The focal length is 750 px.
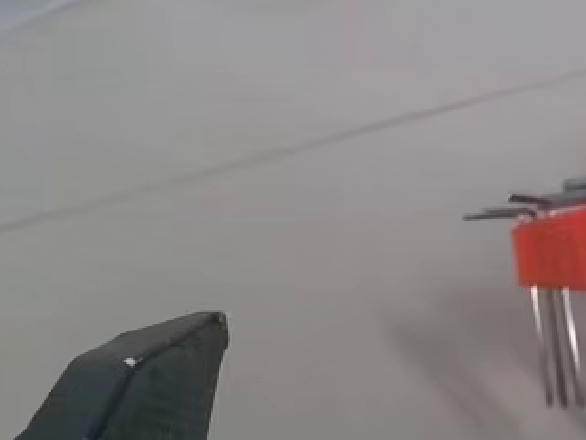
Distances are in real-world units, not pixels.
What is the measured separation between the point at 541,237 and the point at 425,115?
0.136 metres

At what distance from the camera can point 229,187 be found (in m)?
0.280

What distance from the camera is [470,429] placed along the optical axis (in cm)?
18.5

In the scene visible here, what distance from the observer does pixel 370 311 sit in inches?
8.76

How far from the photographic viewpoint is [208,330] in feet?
0.323

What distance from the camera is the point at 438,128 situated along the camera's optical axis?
303 millimetres

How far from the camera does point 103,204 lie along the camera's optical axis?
27.8cm

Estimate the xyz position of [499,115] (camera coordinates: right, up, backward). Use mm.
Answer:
(86, 44, -308)

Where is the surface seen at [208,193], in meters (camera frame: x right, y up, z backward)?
(-0.029, 0.009, -0.278)

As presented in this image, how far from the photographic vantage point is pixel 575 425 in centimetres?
18.1

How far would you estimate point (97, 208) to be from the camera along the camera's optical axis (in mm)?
277

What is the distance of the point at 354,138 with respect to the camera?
0.985 feet

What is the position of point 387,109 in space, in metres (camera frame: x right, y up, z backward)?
(0.040, 0.046, -0.317)
